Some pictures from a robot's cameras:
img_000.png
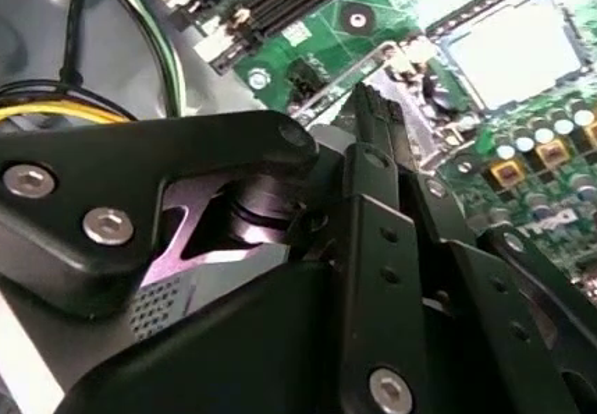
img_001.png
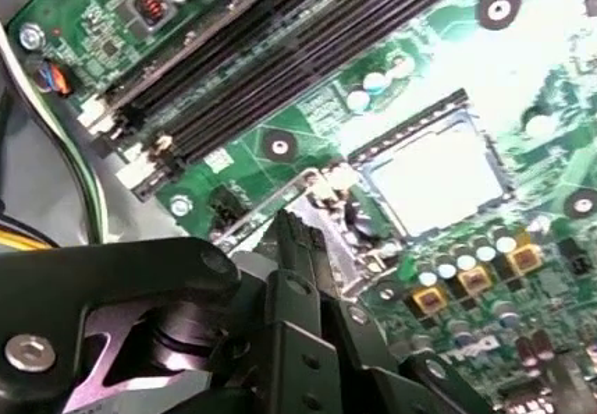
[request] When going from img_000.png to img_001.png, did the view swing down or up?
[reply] up
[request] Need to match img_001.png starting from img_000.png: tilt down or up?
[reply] up
